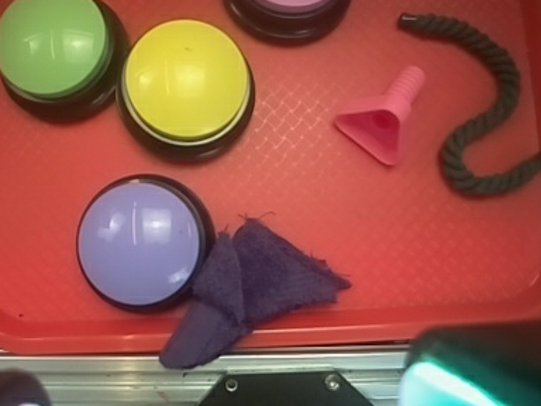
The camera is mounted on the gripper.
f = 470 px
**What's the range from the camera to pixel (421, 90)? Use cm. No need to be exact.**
32 centimeters

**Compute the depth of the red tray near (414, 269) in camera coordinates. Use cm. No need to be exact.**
30 centimeters

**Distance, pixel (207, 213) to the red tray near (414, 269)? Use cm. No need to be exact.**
14 centimeters

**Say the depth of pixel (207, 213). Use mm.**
292 millimeters

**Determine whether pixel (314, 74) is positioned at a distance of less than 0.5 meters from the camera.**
yes

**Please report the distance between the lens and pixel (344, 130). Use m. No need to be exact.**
0.31 meters

